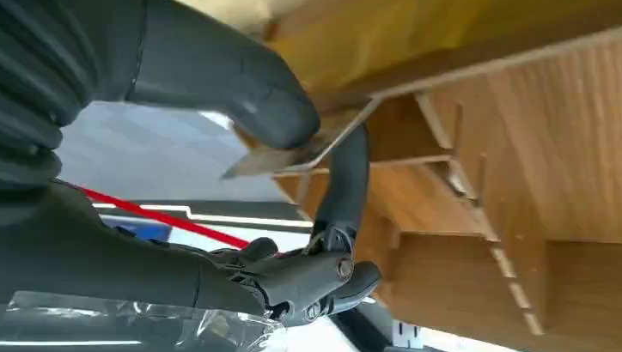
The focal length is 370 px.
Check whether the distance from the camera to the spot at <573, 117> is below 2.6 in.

No

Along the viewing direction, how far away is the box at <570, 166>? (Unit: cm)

~16.7 cm

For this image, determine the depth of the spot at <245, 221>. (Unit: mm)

~3605 mm

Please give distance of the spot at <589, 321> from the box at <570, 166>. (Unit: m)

~0.077 m

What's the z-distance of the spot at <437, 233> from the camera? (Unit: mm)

~262 mm

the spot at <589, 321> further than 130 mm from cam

Yes

